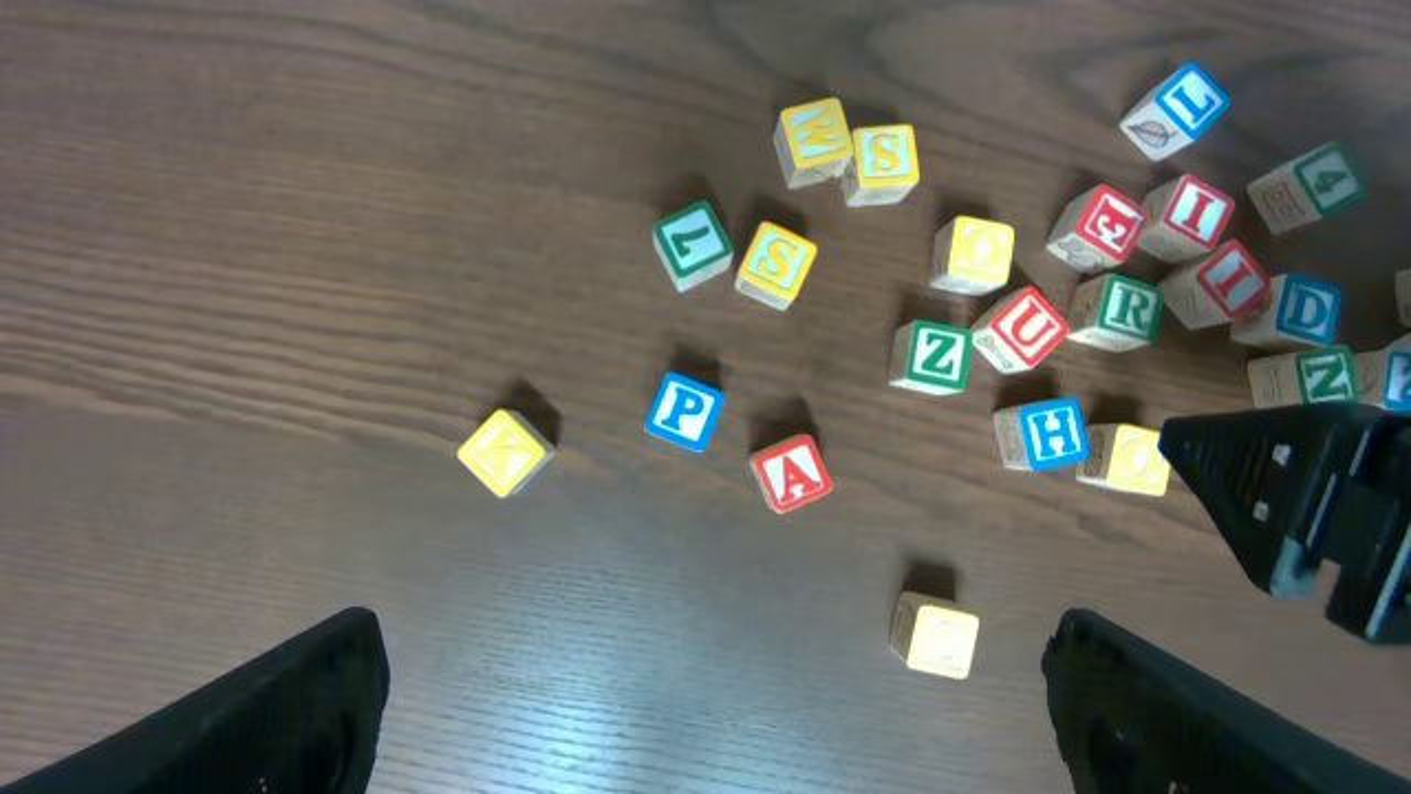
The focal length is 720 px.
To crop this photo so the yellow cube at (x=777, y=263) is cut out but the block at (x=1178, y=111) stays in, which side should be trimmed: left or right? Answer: left
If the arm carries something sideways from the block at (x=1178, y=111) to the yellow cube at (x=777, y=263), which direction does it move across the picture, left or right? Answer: left
